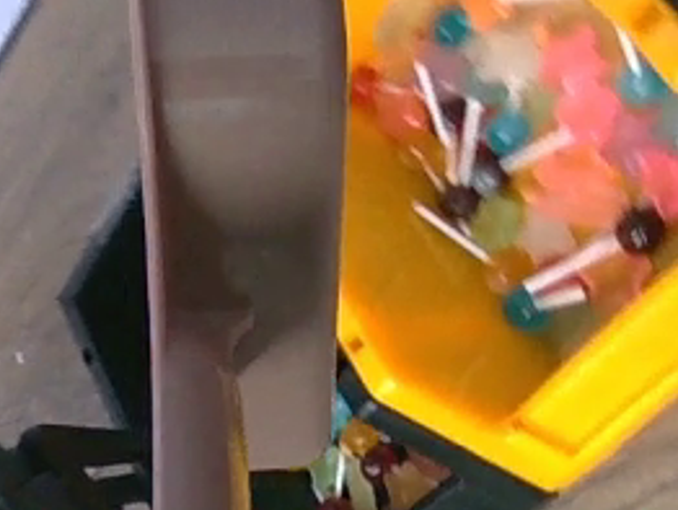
Q: Tell me the distance from the viewpoint to the surface at (97, 291). [mm] Just the number.
A: 390
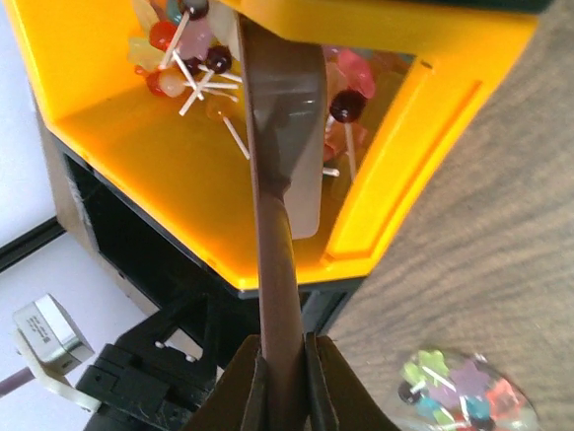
Q: Tell me the distance from the viewpoint to the surface at (447, 27). [mm] Just the number.
A: 90
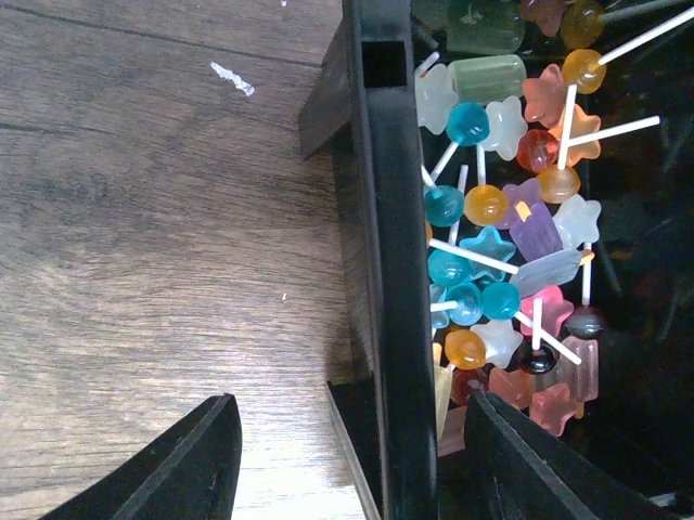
Q: Tell me the distance from the viewpoint to the surface at (422, 364). [mm] Just the number.
A: 67
